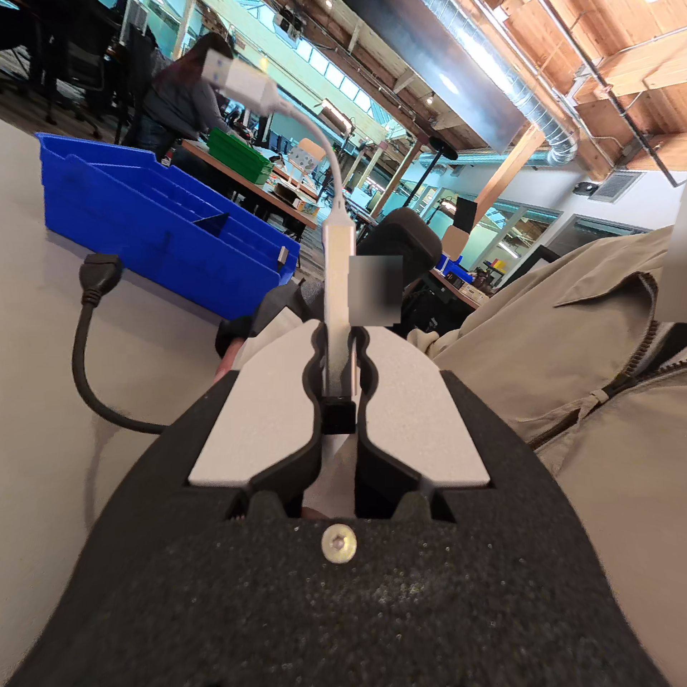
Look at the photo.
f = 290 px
Please tell me the depth of pixel (228,163) as seen from the camera.
Answer:
Roughly 1.51 m
How far is pixel (88,19) away from pixel (509,229)?
Answer:
Roughly 5.55 m
Which is farther out, pixel (427,293) or pixel (119,350)?
Answer:
Pixel (427,293)
How far is pixel (88,19) from where the picture was taken?
Answer:
Roughly 2.28 m
Is pixel (508,118) nearer to the camera than pixel (453,394), or the other way round?
Answer:
Pixel (453,394)
I'd like to know the distance between pixel (119,350) and pixel (453,394).
Answer:
Roughly 0.31 m
If you stretched a string from pixel (427,293) straight to pixel (228,163), how long would it be?
Answer:
Roughly 2.08 m
